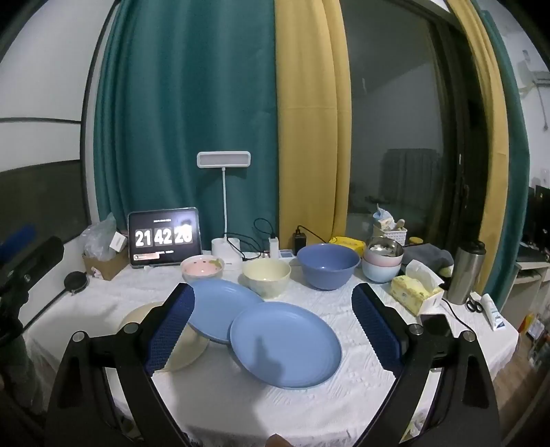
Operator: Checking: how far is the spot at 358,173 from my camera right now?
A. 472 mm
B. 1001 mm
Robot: B
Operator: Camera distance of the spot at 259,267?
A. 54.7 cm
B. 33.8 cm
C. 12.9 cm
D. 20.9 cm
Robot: A
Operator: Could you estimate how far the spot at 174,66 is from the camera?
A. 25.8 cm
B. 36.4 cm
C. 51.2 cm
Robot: C
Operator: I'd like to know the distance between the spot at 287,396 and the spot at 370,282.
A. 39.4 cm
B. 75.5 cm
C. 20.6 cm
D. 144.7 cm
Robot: A
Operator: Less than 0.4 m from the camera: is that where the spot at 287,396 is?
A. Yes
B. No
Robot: A
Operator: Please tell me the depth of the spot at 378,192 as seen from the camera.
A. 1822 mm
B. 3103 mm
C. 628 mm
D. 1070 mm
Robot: D
